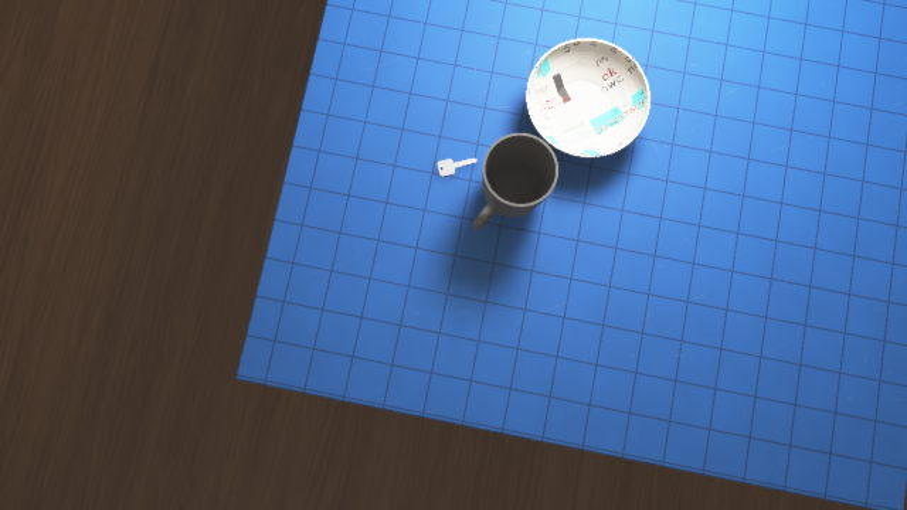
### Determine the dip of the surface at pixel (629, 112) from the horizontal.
About 45°

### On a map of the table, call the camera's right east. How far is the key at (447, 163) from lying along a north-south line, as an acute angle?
About 74°

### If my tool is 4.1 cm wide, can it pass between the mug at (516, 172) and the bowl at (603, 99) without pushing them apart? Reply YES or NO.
NO

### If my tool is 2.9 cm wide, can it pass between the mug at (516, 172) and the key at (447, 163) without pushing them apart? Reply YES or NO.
NO

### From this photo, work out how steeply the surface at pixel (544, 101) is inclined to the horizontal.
About 38°

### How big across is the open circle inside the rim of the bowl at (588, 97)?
About 14.6 cm

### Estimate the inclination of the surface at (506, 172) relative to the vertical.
About 89°

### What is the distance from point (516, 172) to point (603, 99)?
About 14.6 cm

